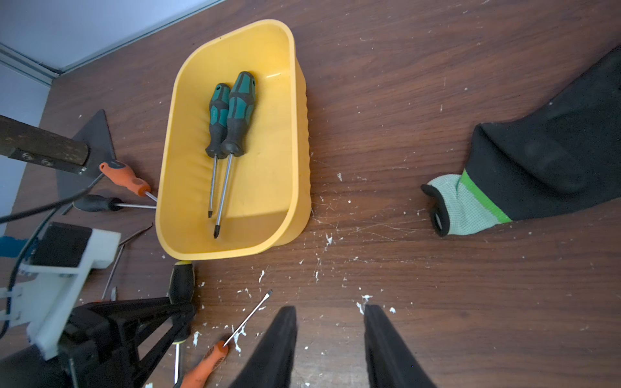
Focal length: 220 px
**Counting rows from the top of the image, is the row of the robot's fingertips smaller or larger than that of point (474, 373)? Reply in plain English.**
The row number is smaller for the robot's fingertips.

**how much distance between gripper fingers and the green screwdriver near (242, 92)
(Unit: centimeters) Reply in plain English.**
Looks like 28.3 centimeters.

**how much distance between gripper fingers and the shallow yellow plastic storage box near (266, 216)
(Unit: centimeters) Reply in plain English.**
Looks like 18.9 centimeters.

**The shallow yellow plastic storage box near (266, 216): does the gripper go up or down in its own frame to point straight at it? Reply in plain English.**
Move the gripper down.

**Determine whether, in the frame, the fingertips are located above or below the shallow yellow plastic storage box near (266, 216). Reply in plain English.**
In the frame, the fingertips are below the shallow yellow plastic storage box near (266, 216).

